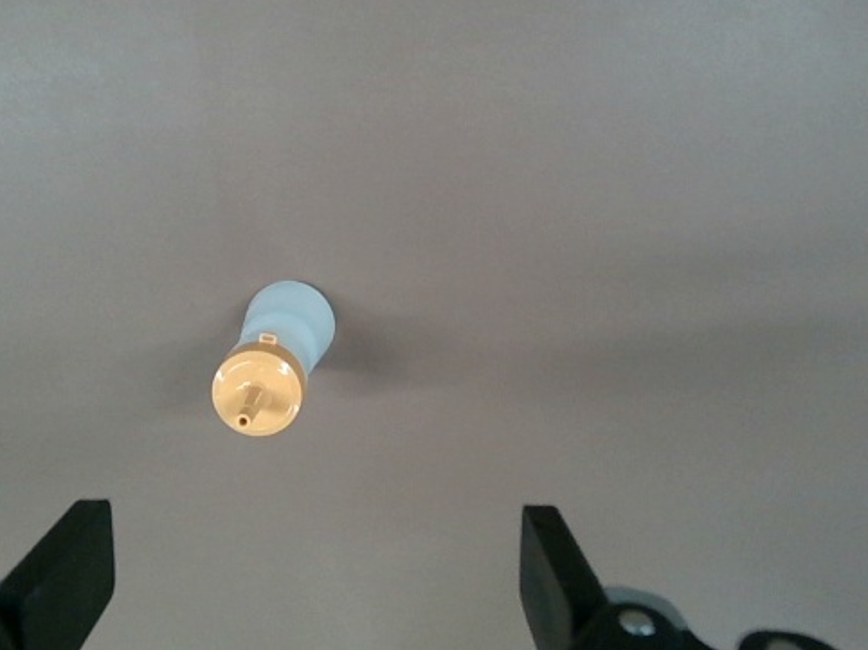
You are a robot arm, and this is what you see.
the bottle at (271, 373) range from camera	403 millimetres
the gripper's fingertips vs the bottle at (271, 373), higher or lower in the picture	lower
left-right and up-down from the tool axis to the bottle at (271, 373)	left by 43 millimetres, then down by 30 millimetres
